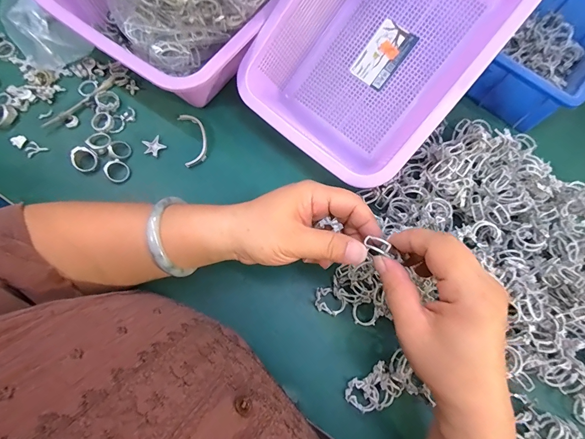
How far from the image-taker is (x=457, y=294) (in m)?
0.189

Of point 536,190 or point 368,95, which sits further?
point 368,95

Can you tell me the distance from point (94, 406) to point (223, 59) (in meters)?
0.289

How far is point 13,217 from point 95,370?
0.526 ft

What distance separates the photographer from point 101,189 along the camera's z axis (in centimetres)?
35.4

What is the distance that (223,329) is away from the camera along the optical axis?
292mm

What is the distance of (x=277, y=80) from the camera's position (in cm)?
37.8

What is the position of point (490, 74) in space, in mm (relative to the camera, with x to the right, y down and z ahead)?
(218, -159, 360)

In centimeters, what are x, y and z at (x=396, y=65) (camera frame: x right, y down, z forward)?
(11.4, -16.9, 35.9)

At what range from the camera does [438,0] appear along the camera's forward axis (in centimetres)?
34.8

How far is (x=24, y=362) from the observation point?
0.170m

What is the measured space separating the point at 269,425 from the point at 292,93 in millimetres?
335

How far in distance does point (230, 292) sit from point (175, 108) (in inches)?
8.59

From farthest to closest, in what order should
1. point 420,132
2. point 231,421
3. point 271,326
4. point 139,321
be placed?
point 271,326
point 420,132
point 139,321
point 231,421

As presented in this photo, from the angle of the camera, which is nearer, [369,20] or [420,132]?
[420,132]

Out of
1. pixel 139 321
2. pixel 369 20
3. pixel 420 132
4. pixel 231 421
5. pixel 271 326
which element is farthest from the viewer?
pixel 369 20

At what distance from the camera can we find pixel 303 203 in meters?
0.244

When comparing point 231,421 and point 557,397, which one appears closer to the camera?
point 231,421

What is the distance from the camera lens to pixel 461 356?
7.34 inches

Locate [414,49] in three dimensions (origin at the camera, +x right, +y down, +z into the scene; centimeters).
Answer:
(13.2, -18.4, 35.4)

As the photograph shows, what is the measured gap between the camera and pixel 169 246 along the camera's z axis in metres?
0.257

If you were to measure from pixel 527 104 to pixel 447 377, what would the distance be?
0.317 metres

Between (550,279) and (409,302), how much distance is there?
0.178m
